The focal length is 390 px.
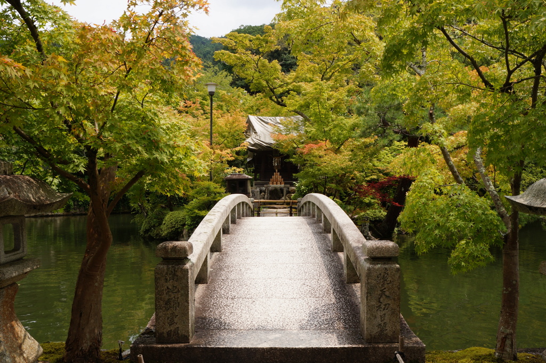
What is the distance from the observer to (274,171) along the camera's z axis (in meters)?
27.1

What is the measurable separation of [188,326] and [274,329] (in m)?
1.04

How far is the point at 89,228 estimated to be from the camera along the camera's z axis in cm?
771

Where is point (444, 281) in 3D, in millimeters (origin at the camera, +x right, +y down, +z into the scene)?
(6113, 3535, 13977)

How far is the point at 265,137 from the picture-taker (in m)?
27.1

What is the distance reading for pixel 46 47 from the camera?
233 inches

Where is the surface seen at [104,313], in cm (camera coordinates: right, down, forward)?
(-482, 378, 1127)

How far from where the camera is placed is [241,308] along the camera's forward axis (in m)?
5.18

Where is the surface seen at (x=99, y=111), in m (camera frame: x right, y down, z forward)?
(-2.29, -0.93, 5.20)

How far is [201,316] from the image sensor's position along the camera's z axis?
4.95 metres

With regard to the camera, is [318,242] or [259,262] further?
[318,242]

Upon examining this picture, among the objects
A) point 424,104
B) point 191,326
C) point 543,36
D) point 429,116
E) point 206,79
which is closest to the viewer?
point 191,326

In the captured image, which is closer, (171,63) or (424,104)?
(171,63)

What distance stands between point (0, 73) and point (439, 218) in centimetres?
659

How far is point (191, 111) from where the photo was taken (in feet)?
80.7

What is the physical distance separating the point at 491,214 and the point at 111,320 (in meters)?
9.68

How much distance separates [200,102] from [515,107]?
110 ft

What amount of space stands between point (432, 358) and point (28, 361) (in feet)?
15.3

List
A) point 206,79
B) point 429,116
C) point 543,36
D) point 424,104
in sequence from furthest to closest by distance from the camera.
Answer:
point 206,79 > point 429,116 > point 424,104 > point 543,36

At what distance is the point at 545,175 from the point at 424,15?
9938mm

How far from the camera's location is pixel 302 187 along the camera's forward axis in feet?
64.1

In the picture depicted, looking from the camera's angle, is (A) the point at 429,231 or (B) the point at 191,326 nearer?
(B) the point at 191,326

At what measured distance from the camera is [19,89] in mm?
4020
